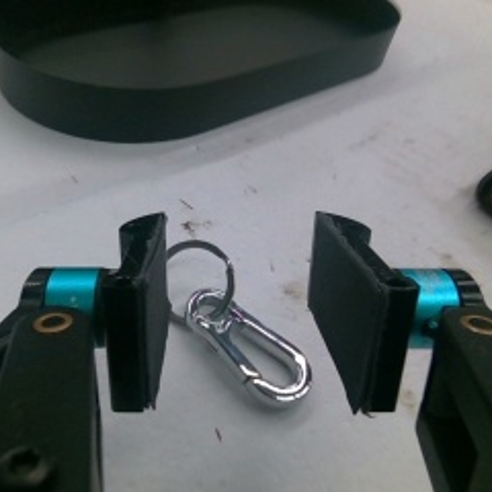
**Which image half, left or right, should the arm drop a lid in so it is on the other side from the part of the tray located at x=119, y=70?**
right

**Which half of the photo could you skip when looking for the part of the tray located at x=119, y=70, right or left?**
right

